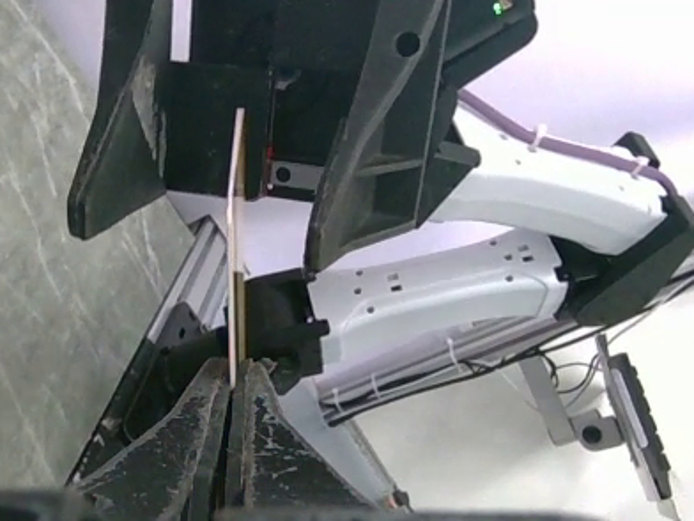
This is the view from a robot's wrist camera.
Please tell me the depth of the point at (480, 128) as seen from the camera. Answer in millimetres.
428 millimetres
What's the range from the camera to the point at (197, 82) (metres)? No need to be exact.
0.25 metres
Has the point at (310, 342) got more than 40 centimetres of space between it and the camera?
Yes
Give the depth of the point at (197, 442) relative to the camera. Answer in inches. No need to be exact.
4 inches
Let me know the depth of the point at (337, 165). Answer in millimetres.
195 millimetres
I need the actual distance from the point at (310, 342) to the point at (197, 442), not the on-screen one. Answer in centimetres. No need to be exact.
42 centimetres
